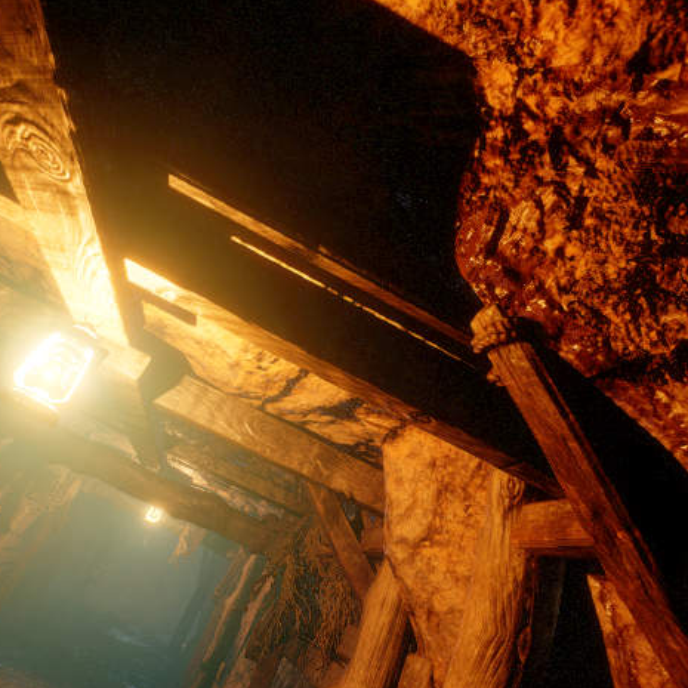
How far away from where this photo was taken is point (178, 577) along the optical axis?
71.3 ft

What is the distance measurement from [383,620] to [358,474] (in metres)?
0.98

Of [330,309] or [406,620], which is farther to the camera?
[406,620]

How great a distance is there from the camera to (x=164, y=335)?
3049 mm

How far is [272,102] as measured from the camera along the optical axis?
154 centimetres

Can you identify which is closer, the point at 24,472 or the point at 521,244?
the point at 521,244

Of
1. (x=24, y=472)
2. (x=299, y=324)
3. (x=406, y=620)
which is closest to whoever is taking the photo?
(x=299, y=324)

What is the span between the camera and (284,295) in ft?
5.78

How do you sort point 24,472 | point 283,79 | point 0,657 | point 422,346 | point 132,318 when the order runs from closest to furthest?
point 283,79
point 422,346
point 132,318
point 24,472
point 0,657

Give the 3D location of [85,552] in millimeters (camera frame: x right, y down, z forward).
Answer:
(-9790, 7909, 16756)

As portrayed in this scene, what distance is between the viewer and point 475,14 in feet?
3.71

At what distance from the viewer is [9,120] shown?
3.78ft

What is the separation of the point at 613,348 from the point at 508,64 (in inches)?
28.6

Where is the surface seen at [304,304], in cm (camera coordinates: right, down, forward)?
(-15, -14, 177)

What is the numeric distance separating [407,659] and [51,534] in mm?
12821

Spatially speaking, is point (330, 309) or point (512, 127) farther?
point (330, 309)

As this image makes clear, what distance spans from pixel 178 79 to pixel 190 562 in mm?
24612

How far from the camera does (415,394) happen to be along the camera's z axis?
1.76 m

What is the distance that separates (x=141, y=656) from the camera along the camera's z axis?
1421 cm

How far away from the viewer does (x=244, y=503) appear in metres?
8.28

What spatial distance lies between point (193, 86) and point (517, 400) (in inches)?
56.8

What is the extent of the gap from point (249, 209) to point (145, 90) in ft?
2.09

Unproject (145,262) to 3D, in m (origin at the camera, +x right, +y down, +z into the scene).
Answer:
(-0.69, -0.27, 1.64)
